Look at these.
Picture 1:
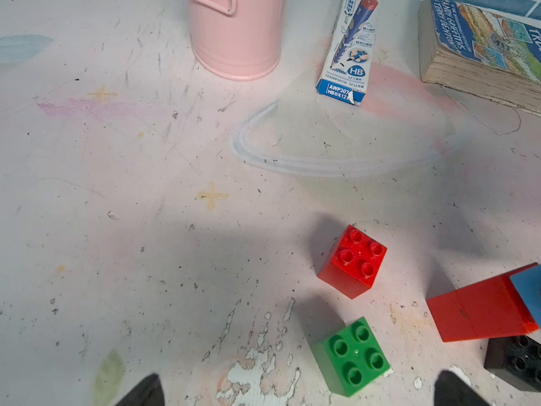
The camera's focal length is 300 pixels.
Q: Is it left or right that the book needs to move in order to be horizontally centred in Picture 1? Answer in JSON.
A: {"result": "left"}
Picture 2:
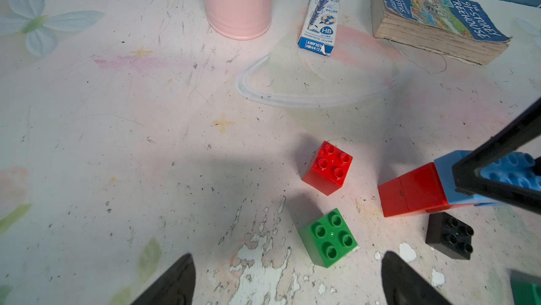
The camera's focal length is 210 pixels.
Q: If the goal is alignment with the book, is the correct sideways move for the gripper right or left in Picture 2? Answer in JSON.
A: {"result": "right"}
